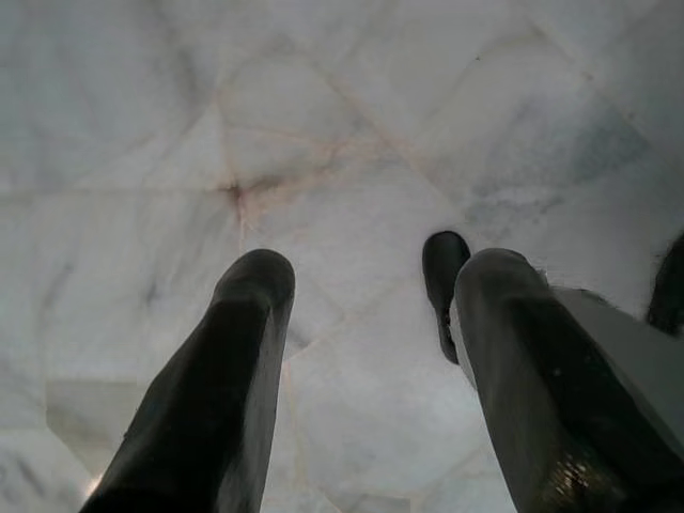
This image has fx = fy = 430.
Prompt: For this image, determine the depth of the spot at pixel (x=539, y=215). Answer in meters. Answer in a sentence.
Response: The estimated depth of the spot at pixel (x=539, y=215) from the camera is 0.597 meters.

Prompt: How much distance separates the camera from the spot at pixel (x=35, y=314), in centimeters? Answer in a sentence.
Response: The spot at pixel (x=35, y=314) appears at a camera distance of 72.1 centimeters.

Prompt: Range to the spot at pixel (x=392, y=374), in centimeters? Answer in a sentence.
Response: In camera coordinates, the spot at pixel (x=392, y=374) has a depth of 64.2 centimeters.

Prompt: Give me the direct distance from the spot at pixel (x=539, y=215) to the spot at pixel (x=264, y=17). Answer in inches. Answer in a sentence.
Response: The spot at pixel (x=264, y=17) lies at a distance from the spot at pixel (x=539, y=215) of about 19.2 inches.

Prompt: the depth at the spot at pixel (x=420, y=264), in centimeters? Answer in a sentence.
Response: The spot at pixel (x=420, y=264) appears at a camera distance of 62.4 centimeters.

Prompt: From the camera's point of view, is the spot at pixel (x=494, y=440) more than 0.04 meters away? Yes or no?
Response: yes

